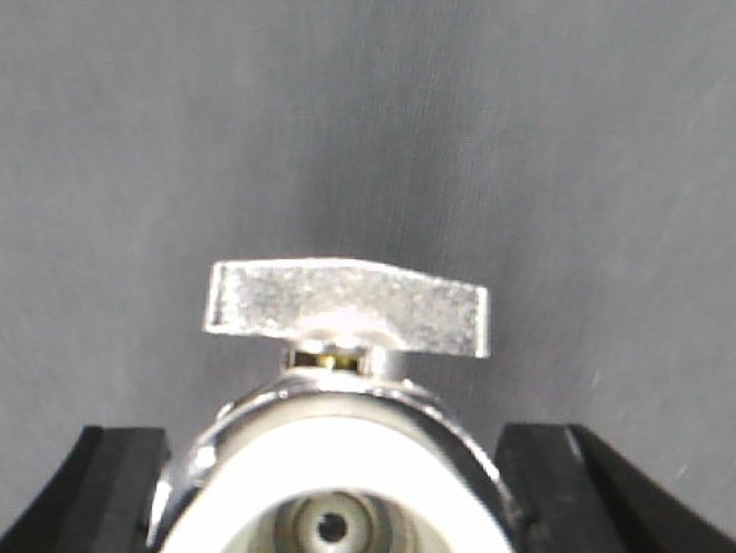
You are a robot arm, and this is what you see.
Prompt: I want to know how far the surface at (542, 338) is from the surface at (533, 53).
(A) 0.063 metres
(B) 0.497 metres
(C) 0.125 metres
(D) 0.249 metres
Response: C

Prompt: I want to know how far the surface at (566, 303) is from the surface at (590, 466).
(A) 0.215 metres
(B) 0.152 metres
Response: A

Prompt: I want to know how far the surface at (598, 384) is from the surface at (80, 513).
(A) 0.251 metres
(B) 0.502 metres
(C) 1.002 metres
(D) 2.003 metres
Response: A

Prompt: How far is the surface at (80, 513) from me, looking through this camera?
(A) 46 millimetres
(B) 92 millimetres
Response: B

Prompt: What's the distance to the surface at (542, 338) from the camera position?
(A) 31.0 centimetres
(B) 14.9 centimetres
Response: A

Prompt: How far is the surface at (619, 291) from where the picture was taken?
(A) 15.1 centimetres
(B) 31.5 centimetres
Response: B

